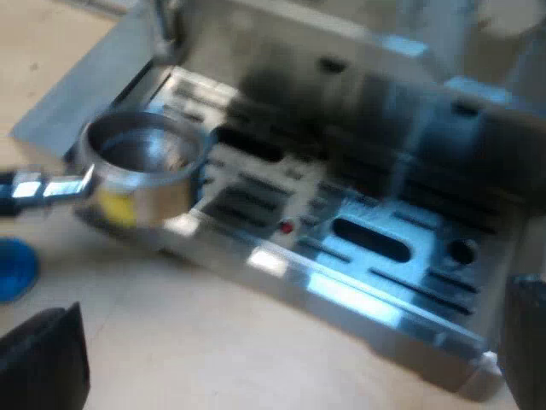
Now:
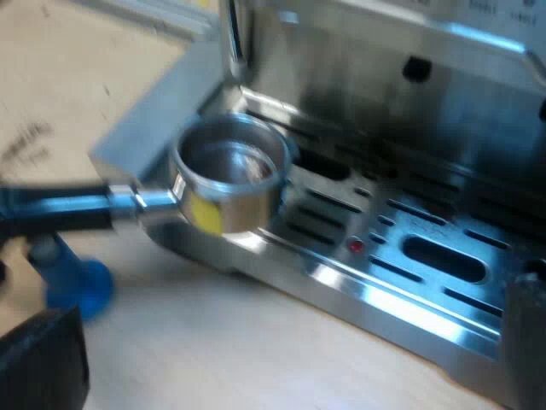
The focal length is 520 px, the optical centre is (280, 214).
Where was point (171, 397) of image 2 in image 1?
[101, 383]
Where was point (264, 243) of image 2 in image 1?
[194, 224]
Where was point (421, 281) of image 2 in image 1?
[350, 261]
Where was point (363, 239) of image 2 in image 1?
[295, 221]
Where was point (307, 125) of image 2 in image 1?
[245, 107]
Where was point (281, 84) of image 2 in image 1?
[214, 64]
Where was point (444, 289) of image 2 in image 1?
[370, 269]
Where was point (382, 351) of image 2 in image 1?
[314, 330]
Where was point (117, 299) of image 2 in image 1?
[43, 284]
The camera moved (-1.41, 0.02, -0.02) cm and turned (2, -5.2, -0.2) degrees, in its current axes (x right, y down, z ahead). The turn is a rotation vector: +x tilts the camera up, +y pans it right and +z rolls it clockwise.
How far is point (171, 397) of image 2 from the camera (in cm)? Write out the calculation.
In image 1: (101, 383)
Lens distortion: small
Corrected for the turn = (101, 383) rotated by (-2, 5.2, 0.2) degrees = (150, 398)
Disparity in x = 150 - 171 = -21 px
Pixels from centre = 150 - 280 = -130 px
Depth = (focal length * move right - pixels from centre * move ahead) / disparity = (520 * (-1.41) - (-130) * (-0.02)) / (-21) = (-733.2 - 2.6) / (-21) = -735.8 / (-21) = 35.0 cm
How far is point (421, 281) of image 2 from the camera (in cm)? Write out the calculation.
In image 1: (350, 261)
Lens distortion: small
Corrected for the turn = (350, 261) rotated by (-2, 5.2, 0.2) degrees = (399, 281)
Disparity in x = 399 - 421 = -22 px
Pixels from centre = 399 - 280 = 119 px
Depth = (focal length * move right - pixels from centre * move ahead) / disparity = (520 * (-1.41) - 119 * (-0.02)) / (-22) = (-733.2 - (-2.38)) / (-22) = -730.82 / (-22) = 33.2 cm
